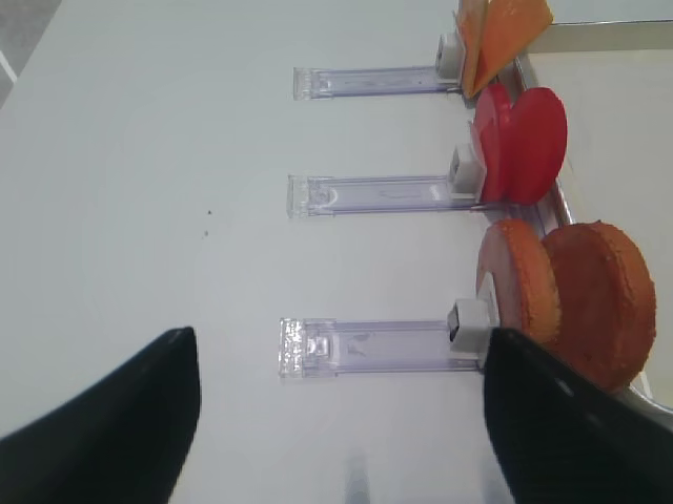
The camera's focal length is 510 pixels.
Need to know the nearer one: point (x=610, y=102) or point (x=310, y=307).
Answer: Of point (x=610, y=102) and point (x=310, y=307), the camera is closer to point (x=310, y=307).
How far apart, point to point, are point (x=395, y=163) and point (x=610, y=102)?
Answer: The estimated distance from point (x=610, y=102) to point (x=395, y=163) is 7.9in.
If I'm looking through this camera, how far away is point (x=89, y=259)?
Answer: The range from the camera to point (x=89, y=259) is 15.2in.
